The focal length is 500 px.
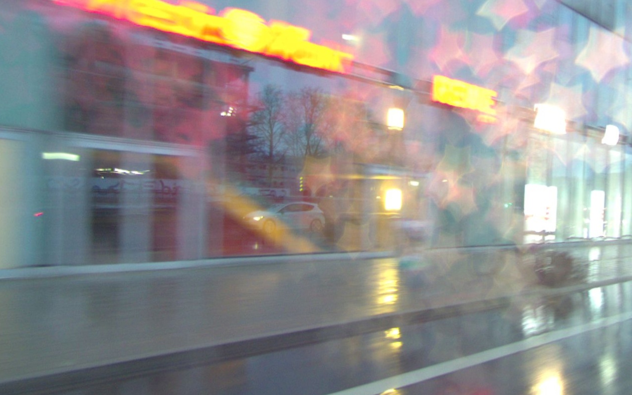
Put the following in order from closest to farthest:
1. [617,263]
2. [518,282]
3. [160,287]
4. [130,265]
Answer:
1. [160,287]
2. [130,265]
3. [518,282]
4. [617,263]

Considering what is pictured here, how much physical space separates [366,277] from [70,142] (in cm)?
588

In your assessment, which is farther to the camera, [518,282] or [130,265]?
[518,282]

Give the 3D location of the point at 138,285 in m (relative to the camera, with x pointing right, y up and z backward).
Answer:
(-3.33, -1.60, -9.56)

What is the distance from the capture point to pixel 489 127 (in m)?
16.1

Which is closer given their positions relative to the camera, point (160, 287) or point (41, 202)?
point (160, 287)

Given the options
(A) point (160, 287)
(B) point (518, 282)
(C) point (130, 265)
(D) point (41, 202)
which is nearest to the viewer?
(A) point (160, 287)

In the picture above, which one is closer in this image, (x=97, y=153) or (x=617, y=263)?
(x=97, y=153)

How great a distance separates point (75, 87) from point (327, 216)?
67.9ft

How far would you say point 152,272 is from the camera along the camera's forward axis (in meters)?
9.61

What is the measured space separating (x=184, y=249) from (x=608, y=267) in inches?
440

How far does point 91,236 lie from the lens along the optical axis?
364 inches

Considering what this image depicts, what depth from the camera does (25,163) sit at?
28.3ft

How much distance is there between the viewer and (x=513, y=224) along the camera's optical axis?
2291cm

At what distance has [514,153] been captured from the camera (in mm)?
22814

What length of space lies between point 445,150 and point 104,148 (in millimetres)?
9600

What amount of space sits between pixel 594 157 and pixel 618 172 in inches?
192

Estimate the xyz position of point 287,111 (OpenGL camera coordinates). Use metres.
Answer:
(-0.66, 1.97, -11.99)

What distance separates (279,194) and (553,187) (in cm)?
5200

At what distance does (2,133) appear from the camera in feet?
27.8

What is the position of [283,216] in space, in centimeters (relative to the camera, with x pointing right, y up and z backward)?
(-152, -87, -2389)

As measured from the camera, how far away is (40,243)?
8.79 m

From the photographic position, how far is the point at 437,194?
14488 mm
